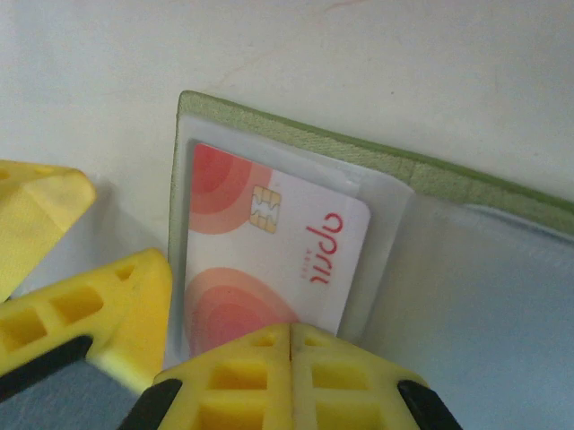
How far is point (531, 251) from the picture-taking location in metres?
0.068

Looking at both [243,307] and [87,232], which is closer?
[243,307]

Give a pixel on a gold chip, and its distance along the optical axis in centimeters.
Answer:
[265,209], 8.8 centimeters

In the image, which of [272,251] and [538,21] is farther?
[272,251]

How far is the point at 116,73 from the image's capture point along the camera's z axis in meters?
0.133

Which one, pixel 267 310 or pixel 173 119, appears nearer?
pixel 267 310

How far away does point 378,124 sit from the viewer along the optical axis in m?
0.081

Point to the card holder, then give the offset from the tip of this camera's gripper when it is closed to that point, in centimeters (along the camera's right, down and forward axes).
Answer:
(295,150), offset (0.1, -4.9, -0.9)

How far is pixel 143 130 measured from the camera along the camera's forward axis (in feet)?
0.432

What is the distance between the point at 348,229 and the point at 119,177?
0.111 metres

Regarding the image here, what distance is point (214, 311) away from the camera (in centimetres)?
10.7

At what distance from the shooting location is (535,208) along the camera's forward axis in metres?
0.067

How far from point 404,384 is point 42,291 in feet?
0.273

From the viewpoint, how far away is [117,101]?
0.449 feet

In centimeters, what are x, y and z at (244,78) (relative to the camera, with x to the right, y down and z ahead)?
(-1.2, -3.9, 9.9)

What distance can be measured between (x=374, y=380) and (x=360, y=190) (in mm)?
38

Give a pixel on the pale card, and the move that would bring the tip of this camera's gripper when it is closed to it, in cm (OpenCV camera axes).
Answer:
(269, 255), offset (-0.5, -2.3, -0.3)

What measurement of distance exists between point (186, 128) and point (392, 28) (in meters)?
0.063

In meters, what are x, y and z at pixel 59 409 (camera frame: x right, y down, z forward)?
(-0.045, 0.039, 0.070)

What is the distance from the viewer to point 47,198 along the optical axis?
130 mm
